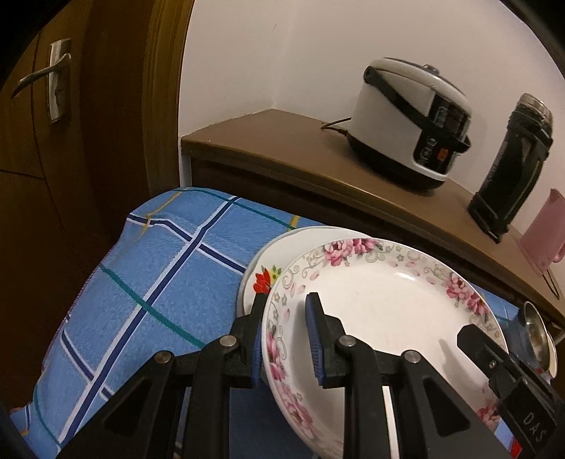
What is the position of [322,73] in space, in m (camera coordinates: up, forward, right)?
(0.476, 0.465, 0.107)

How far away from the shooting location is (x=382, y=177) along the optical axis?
0.31 meters

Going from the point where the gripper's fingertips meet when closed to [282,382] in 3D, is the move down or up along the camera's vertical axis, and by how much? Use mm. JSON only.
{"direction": "down", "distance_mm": 27}

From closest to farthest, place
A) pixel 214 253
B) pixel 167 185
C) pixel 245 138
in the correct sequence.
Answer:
1. pixel 214 253
2. pixel 167 185
3. pixel 245 138

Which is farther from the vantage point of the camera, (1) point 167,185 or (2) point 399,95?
(1) point 167,185

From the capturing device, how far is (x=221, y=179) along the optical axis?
0.32 m

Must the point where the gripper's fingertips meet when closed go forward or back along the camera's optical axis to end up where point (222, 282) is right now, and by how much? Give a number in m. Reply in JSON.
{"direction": "forward", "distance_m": 0.045}

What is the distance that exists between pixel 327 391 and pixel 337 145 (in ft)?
1.33

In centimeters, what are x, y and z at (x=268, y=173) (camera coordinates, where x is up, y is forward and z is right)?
(9.3, 28.2, -2.2)

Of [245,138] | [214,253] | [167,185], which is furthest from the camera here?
[245,138]

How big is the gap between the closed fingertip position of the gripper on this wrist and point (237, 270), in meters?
0.07

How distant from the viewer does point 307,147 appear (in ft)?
1.09

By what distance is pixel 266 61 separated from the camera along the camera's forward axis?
384 millimetres

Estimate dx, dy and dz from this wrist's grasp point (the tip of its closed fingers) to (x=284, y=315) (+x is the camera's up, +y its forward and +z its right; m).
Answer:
(-0.005, -0.015, 0.000)

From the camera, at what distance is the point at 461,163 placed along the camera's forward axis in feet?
1.56

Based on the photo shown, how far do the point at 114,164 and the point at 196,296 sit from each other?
270 mm

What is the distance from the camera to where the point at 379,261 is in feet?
0.55

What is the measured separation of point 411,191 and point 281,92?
481 millimetres

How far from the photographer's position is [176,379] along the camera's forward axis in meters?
0.06

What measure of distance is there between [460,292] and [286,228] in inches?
7.49

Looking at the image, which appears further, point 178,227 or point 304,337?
point 178,227

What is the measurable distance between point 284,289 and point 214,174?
259mm

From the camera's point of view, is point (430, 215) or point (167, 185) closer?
point (430, 215)

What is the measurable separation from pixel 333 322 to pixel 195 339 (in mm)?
103

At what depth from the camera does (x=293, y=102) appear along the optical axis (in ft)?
1.79

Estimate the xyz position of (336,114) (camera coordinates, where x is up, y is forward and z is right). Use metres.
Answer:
(0.371, 0.534, 0.150)

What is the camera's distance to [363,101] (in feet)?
0.93
